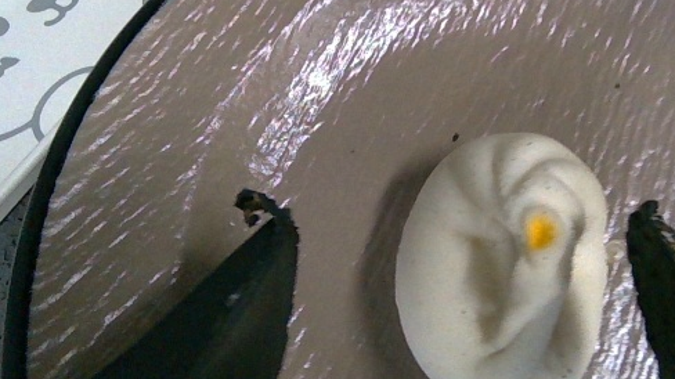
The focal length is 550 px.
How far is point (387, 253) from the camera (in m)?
0.136
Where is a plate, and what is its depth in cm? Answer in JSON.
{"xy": [407, 14], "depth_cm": 16.2}
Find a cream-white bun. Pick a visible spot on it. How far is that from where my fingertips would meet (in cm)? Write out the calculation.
Where the fingertips would meet: pixel (456, 229), depth ≈ 10.2 cm
Cream-white bun: pixel (500, 253), depth ≈ 10.5 cm
Forward = object depth - fingertip depth = 10.5 - 10.2 = 0.3 cm
Right of the fingertips ≈ 0.9 cm
Down from the fingertips ≈ 0.5 cm
Straight-line distance = √(forward² + right² + down²) = √(0.3² + 0.9² + 0.5²) = 1.1 cm
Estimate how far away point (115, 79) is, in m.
0.127
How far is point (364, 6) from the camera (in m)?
0.158
